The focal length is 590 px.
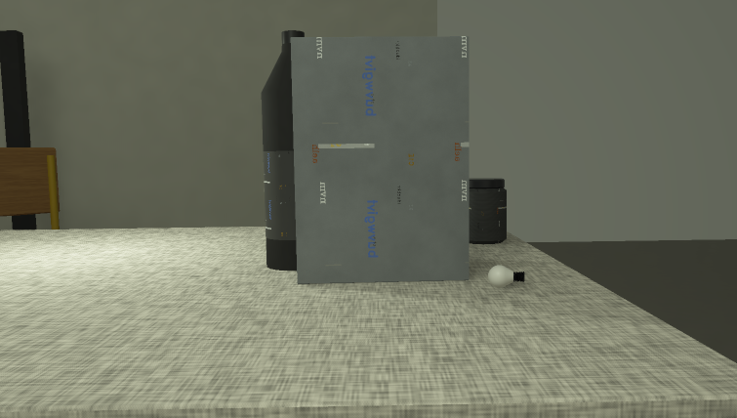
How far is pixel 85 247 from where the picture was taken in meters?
1.007

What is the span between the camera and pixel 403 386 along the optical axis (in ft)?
1.220

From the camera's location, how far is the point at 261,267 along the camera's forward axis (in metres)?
0.796

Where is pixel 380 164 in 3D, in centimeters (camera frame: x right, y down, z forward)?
(1.3, -5.1, 67.1)

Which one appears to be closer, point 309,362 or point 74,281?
point 309,362

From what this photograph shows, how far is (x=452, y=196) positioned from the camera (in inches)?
26.60

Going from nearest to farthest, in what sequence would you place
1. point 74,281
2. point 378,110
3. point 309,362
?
1. point 309,362
2. point 378,110
3. point 74,281

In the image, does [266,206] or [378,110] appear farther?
[266,206]

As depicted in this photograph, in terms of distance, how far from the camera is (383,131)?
0.668m

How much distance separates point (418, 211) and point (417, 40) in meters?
0.193

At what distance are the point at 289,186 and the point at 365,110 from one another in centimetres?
15.6

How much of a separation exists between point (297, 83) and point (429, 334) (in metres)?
0.331

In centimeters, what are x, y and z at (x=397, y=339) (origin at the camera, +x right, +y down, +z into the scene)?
(2.3, 10.4, 46.8)

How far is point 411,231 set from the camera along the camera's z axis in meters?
0.679

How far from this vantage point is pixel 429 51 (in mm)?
661

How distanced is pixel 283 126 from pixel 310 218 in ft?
0.471

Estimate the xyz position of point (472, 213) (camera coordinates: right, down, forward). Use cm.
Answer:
(17.2, 0.7, 96.0)

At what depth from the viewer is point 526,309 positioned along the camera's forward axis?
0.552 m

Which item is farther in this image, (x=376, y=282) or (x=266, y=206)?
(x=266, y=206)

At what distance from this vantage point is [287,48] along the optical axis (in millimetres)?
769

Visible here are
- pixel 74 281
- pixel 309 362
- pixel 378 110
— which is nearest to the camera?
pixel 309 362

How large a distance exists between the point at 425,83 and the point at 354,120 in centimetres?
9.0

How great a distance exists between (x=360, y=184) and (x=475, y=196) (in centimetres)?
33.7
